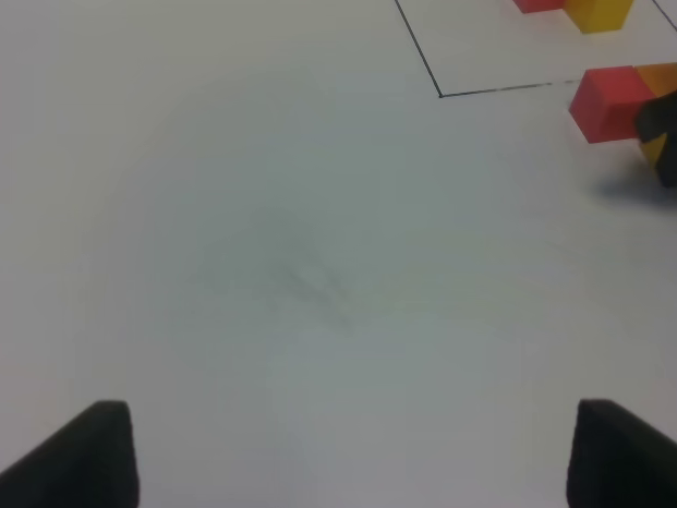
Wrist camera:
The camera sees the red block at column 606, row 103 at a depth of 39.0 cm.
The camera sees the spot at pixel column 227, row 334 at a depth of 31.5 cm.
The camera sees the spot at pixel column 535, row 324 at a depth of 33.1 cm.
The camera sees the spot at pixel column 132, row 50 at a depth of 44.1 cm.
The camera sees the spot at pixel column 418, row 264 at a depth of 34.6 cm.
The camera sees the spot at pixel column 206, row 373 at a depth of 30.3 cm.
